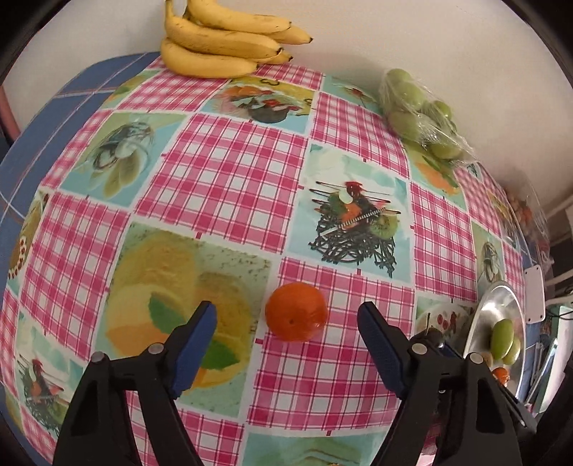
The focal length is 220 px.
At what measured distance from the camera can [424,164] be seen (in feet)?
0.79

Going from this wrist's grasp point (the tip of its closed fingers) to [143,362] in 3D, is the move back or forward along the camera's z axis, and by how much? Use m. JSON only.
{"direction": "back", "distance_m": 0.075}

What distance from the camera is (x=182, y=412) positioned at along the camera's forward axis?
0.341 ft

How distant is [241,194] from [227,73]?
192 mm

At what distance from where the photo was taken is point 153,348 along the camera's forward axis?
6.3cm

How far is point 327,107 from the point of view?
0.786ft

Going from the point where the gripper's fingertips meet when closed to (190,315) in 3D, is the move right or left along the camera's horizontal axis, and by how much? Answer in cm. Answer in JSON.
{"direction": "left", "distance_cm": 6.2}

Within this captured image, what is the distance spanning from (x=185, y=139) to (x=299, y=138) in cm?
11.2

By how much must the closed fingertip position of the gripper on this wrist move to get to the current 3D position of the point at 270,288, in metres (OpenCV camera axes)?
(-0.010, -0.006, 0.018)

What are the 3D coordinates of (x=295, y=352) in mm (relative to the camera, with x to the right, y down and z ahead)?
(6, 72, 136)

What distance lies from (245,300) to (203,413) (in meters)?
0.09

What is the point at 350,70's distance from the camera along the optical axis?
270 mm

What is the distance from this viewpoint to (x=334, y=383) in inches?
5.22

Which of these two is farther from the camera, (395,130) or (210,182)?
(395,130)

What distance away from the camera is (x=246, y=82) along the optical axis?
22.9cm

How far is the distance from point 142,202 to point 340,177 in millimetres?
175

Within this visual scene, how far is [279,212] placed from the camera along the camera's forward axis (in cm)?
16.9

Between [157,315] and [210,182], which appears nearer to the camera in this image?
[157,315]

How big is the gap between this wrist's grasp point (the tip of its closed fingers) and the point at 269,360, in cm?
4.1

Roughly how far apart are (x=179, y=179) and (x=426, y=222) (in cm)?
24.5

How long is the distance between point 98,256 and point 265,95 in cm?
24.7

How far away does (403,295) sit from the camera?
16.7 centimetres

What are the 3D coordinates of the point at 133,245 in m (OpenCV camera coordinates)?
(-0.113, -0.001, 0.135)

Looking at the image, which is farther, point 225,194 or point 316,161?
point 316,161

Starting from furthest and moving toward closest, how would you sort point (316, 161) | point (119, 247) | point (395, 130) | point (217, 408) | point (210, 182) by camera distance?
point (395, 130), point (316, 161), point (210, 182), point (119, 247), point (217, 408)

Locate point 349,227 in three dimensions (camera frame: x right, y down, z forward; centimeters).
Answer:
(5.4, -1.6, 17.9)

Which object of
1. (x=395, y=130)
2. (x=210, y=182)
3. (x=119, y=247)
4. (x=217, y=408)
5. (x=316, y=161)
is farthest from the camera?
(x=395, y=130)
